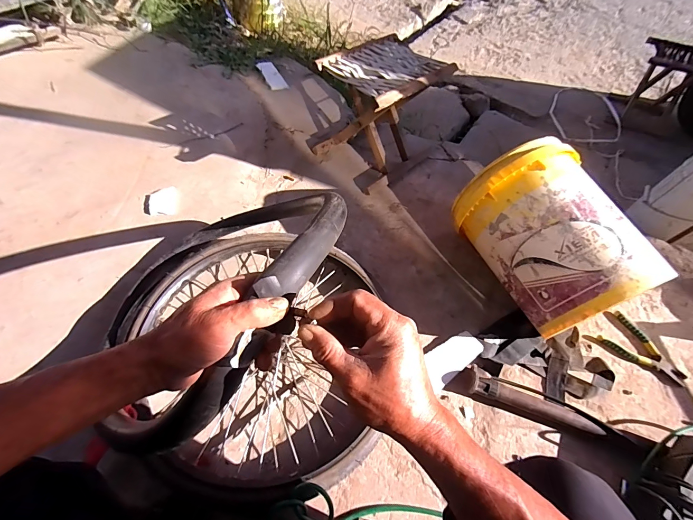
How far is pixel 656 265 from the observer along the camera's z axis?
1.983ft

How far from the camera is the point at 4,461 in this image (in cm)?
22.4

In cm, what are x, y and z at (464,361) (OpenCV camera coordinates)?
(26.2, 22.6, 73.3)

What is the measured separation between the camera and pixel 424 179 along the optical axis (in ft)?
3.588

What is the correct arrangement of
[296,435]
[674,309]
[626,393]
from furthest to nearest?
[674,309] → [626,393] → [296,435]

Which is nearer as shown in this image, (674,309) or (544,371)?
(544,371)

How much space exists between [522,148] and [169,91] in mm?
1233

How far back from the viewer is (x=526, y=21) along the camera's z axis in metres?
2.201

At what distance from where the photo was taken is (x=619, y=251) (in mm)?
611

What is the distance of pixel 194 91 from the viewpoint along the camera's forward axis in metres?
1.240

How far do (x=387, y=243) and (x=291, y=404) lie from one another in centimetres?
48.3

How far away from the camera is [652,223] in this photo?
3.595ft

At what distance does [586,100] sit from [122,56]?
223.5cm

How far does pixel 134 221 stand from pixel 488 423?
3.324 ft

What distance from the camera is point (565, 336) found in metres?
0.794

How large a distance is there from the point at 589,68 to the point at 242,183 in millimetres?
2115

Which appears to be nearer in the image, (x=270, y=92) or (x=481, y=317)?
(x=481, y=317)

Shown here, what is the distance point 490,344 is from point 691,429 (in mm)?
405

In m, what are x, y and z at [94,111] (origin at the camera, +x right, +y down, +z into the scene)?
(-0.911, -0.536, 1.196)

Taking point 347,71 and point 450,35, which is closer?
point 347,71

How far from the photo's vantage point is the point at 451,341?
2.493 feet

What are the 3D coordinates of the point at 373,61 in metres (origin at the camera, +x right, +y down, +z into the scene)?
(0.074, -0.552, 0.919)

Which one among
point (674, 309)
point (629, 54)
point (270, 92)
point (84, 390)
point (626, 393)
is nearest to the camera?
point (84, 390)
